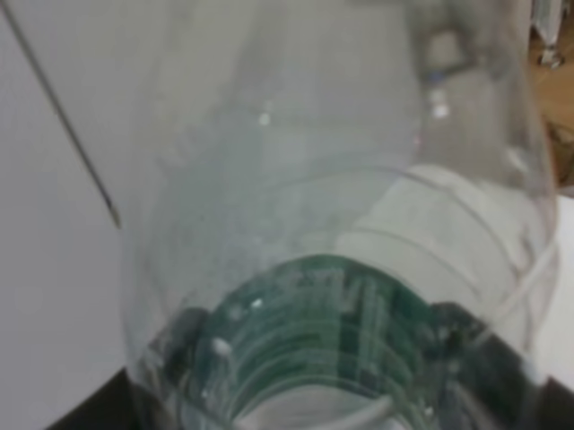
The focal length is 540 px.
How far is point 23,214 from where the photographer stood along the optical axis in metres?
0.307

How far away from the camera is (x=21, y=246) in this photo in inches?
12.35

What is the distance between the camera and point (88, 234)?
0.337 m

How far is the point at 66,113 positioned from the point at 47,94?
0.54 inches

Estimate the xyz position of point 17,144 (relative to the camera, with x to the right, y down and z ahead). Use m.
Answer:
(-0.142, -0.036, 0.291)

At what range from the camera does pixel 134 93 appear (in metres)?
0.314

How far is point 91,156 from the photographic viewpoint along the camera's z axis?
1.042 ft

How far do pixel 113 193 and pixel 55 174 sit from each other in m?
0.036

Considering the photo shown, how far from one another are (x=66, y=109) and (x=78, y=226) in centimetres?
7.2

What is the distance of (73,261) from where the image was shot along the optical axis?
0.338 meters

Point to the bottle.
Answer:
(332, 270)

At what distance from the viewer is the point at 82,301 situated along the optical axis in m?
0.353

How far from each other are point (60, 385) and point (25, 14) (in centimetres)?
23.6

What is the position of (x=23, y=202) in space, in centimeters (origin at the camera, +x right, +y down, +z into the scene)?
(-14.5, -0.5, 30.5)

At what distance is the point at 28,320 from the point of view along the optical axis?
1.096 ft
